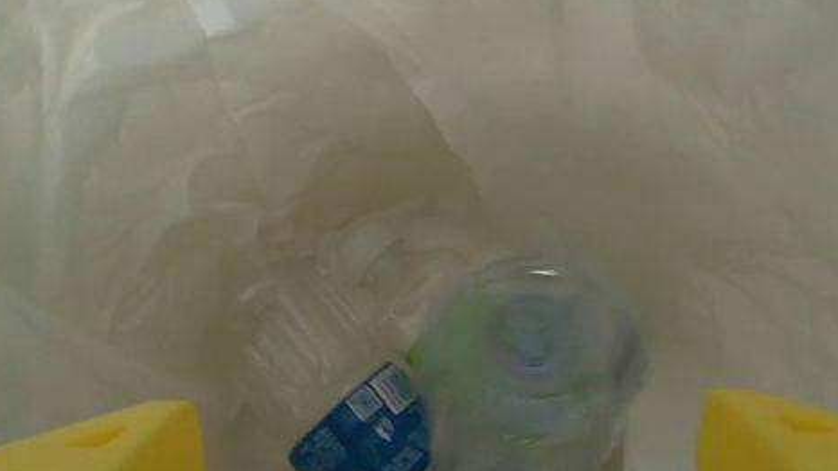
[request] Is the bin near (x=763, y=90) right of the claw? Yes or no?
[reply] yes
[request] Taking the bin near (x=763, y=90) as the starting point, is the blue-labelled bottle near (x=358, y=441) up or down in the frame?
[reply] down
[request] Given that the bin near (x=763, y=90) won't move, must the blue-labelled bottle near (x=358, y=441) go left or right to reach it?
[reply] right
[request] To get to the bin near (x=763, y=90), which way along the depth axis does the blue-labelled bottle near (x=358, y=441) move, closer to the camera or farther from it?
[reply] closer
